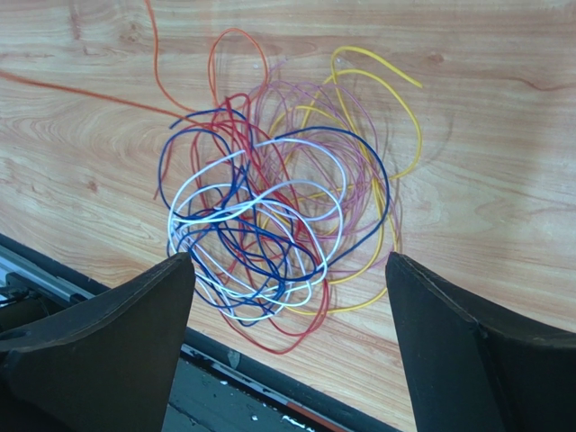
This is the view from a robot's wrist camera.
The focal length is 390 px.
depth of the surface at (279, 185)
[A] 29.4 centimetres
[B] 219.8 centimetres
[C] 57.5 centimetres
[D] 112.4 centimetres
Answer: A
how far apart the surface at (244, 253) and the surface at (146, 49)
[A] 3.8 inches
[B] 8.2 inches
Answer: B
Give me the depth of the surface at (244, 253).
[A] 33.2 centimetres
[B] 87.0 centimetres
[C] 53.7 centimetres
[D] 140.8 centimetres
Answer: A
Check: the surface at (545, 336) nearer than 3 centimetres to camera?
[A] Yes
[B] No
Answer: B
